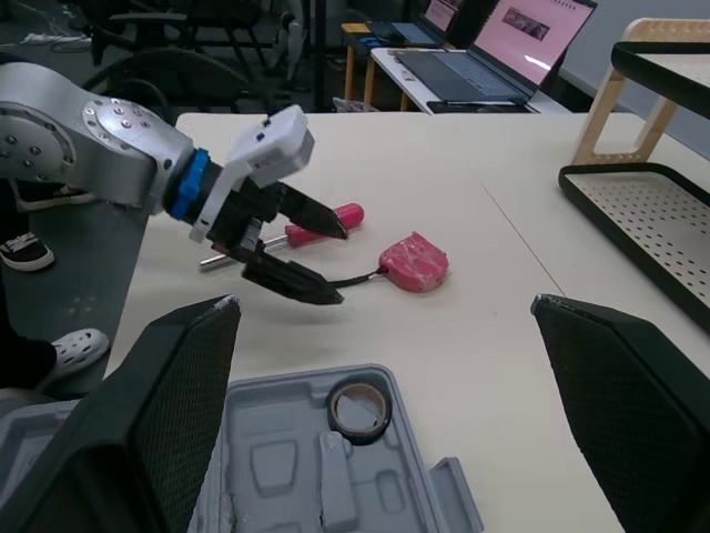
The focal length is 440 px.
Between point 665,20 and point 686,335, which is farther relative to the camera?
point 665,20

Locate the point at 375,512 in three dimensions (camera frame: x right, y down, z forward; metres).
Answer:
(0.011, 0.138, 0.245)

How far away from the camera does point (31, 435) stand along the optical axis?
0.859 feet

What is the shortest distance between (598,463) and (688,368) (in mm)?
25

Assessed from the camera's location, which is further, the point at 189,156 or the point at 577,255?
the point at 577,255

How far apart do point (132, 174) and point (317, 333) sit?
176 millimetres

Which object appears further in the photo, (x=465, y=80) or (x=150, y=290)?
(x=465, y=80)

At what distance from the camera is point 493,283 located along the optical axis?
416 mm

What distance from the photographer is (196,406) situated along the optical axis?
7.6 cm

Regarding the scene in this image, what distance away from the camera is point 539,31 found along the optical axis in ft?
3.868

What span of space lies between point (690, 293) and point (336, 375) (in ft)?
1.134

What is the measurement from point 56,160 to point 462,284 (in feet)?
1.086

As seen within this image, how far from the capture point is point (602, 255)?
0.465 m

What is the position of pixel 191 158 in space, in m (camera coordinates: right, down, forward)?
(-0.115, -0.077, 0.301)

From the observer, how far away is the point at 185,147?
0.972 ft

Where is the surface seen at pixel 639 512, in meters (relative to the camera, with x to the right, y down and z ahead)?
(0.045, 0.038, 0.068)

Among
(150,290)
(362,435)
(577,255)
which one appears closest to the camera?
(362,435)

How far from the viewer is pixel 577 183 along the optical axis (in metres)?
0.545

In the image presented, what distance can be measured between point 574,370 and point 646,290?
418 mm

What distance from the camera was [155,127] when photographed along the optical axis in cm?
29.0

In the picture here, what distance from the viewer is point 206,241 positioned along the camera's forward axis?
423 millimetres

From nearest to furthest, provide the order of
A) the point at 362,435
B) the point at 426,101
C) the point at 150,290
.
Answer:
1. the point at 362,435
2. the point at 150,290
3. the point at 426,101

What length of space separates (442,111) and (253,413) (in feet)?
2.773
